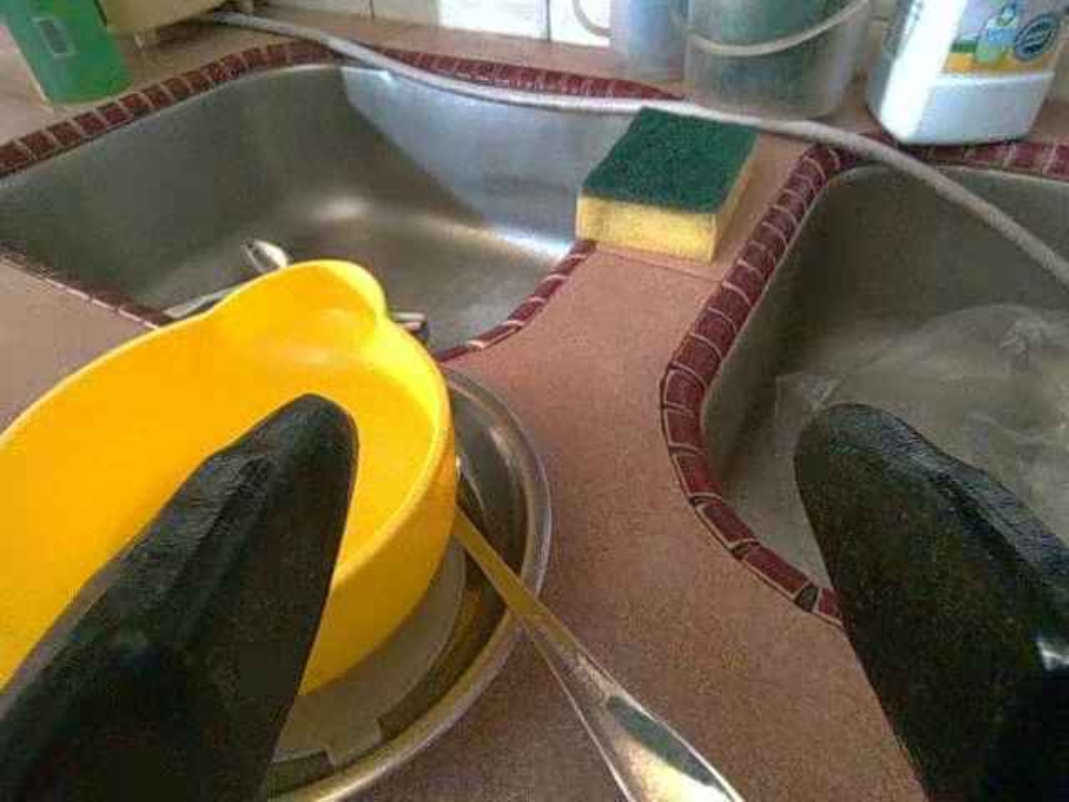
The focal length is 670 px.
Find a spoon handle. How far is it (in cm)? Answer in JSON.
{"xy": [655, 764], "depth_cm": 12.4}
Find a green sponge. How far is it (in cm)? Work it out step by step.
Position in the image: (665, 187)
Edges: (595, 169), (739, 197)
Size in the image = sqrt((739 - 595)**2 + (197 - 169)**2) = 147 px
True size ~ 6.8 cm
Depth = focal length * true size / size in the image = 670 * 6.8 / 147 = 31.0 cm
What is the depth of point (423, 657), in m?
0.156
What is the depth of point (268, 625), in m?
0.070
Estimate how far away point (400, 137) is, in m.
0.567
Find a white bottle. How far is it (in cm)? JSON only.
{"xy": [962, 74], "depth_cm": 34.1}
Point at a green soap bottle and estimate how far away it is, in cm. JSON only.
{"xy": [64, 42], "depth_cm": 47.2}
